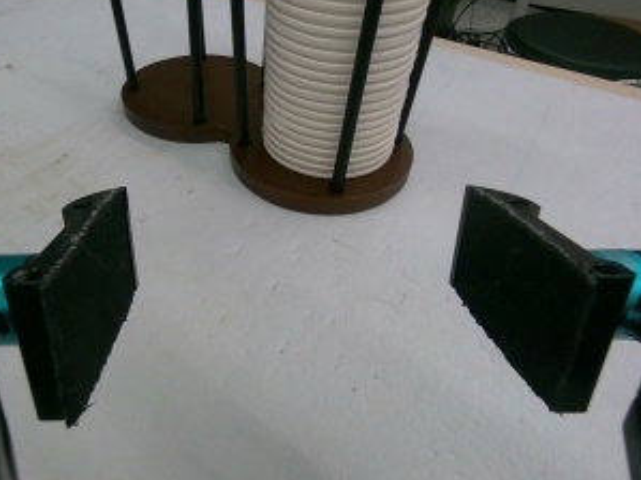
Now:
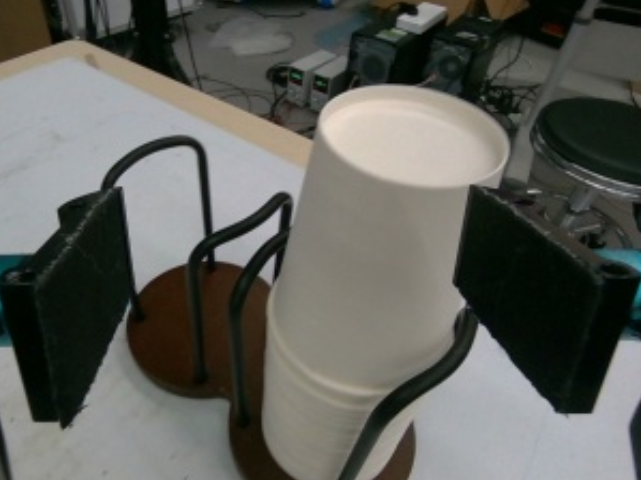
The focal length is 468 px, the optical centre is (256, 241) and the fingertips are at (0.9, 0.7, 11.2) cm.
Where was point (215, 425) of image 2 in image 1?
[217, 158]
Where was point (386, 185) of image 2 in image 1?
out of view
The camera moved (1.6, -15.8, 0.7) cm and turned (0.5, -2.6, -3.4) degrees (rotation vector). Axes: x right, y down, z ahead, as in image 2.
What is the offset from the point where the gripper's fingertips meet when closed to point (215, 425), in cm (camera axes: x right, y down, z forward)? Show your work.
Match in image 1: (217, 158)
Lens distortion: small
Corrected for the turn = (217, 158) rotated by (-0.5, 2.6, 3.4) degrees = (243, 161)
Parallax in y = 161 − 425 = -264 px
Pixels from centre = 161 − 241 = -80 px
Depth = (focal length × move down − pixels from centre × move ahead) ÷ parallax = (468 × (-15.8) − (-80) × 0.7) ÷ (-264) = (-7394.4 − (-56)) ÷ (-264) = -7338.4 ÷ (-264) = 27.8 cm
Right of the camera = (x − centre x) × depth ÷ focal length = (215 − 256) × 27.8 ÷ 468 = -2.4 cm
Down from the camera = (y − centre y) × depth ÷ focal length = (425 − 241) × 27.8 ÷ 468 = 10.9 cm
From the fingertips = (right, down, depth) − fingertips = (-2.4, 10.9, 27.8) − (0.9, 0.7, 11.2) = (-3.3, 10.2, 16.6) cm
Between the fingers? no
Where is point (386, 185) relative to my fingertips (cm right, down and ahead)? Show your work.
Match in image 1: out of view, so can't triangulate
Estimated depth ≈ 11.9 cm
Right of the camera = (x − centre x) × depth ÷ focal length = (386 − 256) × 11.9 ÷ 468 = 3.3 cm
Down from the camera = (y − centre y) × depth ÷ focal length = (185 − 241) × 11.9 ÷ 468 = -1.4 cm
From the fingertips = (right, down, depth) − fingertips = (3.3, -1.4, 11.9) − (0.9, 0.7, 11.2) = (2.4, -2.1, 0.7) cm
Between the fingers? maybe
